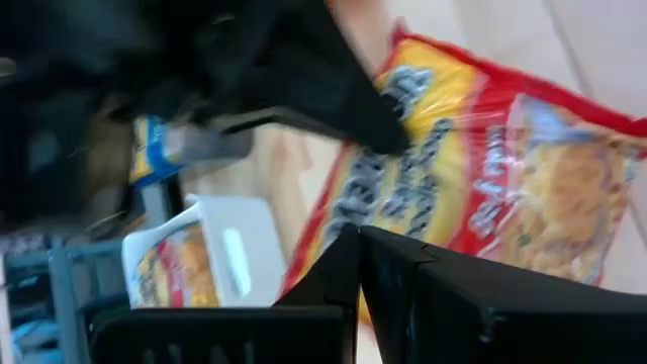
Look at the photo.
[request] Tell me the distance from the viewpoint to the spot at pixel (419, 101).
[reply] Roughly 13.3 cm from the viewpoint.
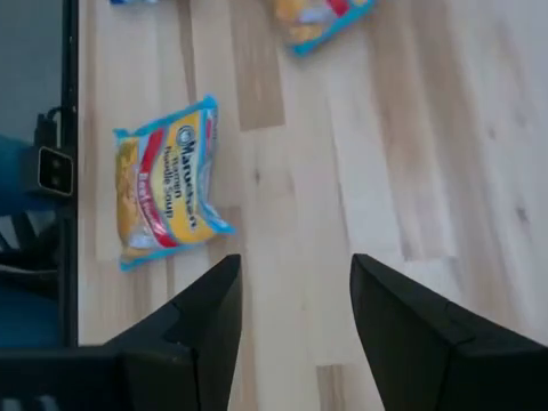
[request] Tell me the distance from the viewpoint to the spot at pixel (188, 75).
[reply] Roughly 39.9 cm from the viewpoint.
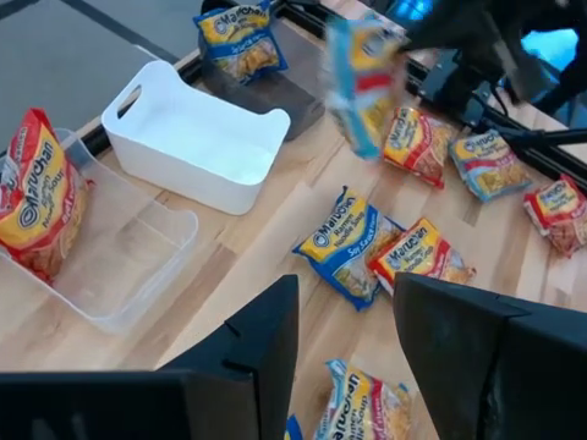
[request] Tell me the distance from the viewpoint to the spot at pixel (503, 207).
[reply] Roughly 65.7 cm from the viewpoint.
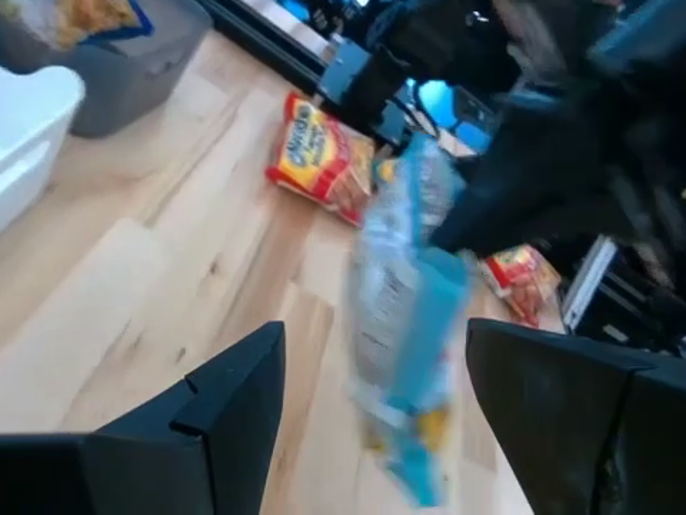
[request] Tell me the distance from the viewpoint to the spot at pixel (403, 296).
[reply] Roughly 15.7 cm from the viewpoint.
